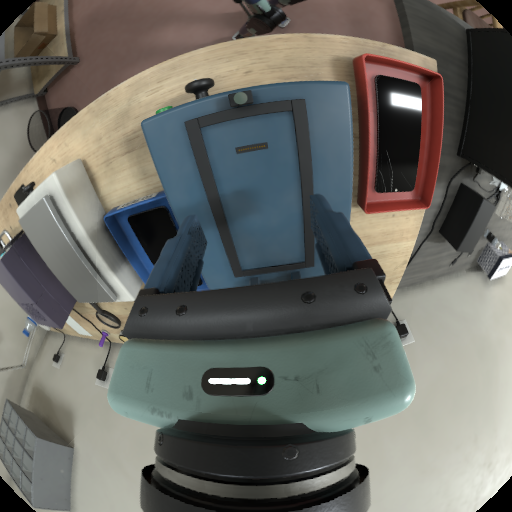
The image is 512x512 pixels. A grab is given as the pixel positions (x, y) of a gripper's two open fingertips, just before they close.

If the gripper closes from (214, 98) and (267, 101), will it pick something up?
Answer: Yes

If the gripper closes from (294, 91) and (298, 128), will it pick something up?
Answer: No

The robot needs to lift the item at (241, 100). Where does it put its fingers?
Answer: [[239, 81], [243, 118]]

